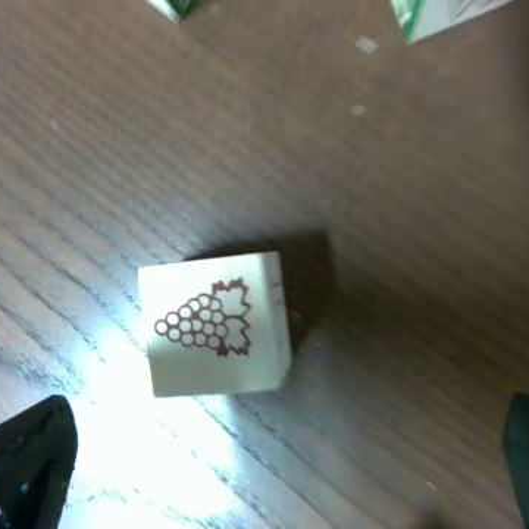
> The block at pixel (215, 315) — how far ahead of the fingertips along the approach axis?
19mm.
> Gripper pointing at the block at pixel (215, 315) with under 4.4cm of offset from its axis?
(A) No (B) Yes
(B) Yes
